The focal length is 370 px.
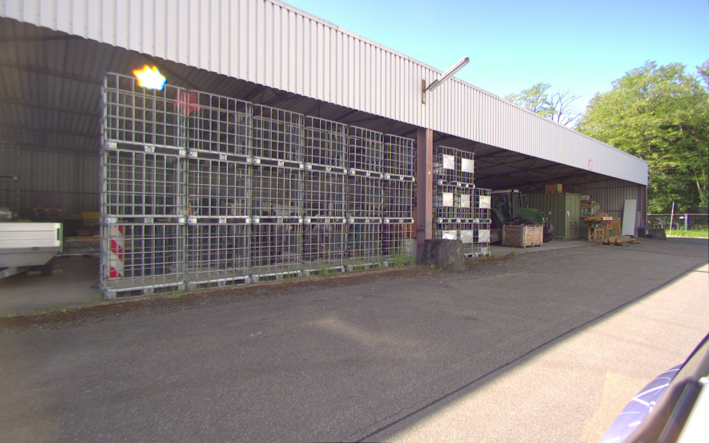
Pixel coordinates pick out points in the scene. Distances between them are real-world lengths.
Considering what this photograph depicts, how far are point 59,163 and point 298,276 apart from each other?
15.3m

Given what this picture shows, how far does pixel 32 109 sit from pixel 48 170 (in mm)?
5041

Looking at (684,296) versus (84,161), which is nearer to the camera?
(684,296)

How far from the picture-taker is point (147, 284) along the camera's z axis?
246 inches

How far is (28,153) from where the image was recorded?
1592 cm

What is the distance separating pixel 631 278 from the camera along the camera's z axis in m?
8.68

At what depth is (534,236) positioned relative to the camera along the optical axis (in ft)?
55.6

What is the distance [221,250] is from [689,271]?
486 inches

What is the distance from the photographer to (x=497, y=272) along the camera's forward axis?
30.9 ft

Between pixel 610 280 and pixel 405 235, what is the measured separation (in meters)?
5.75

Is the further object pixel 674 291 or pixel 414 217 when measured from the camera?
pixel 414 217

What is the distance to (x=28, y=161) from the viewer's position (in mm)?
15901

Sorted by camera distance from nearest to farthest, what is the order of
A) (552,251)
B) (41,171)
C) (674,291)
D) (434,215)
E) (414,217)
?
(674,291), (414,217), (434,215), (552,251), (41,171)

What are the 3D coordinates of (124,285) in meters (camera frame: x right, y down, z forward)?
(-3.83, 1.11, 6.22)

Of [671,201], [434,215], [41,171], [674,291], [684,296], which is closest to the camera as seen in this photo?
[684,296]

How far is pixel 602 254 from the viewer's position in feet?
45.5

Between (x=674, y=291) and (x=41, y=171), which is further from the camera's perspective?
(x=41, y=171)

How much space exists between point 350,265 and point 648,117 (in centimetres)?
3693

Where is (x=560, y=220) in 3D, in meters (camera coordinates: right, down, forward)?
(12.99, 0.17, 22.62)

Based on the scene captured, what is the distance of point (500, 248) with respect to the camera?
609 inches

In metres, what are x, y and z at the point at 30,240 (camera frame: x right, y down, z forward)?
(-5.47, 0.39, 6.29)

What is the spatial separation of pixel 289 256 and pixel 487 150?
17.5m

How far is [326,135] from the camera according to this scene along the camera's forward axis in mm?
8289
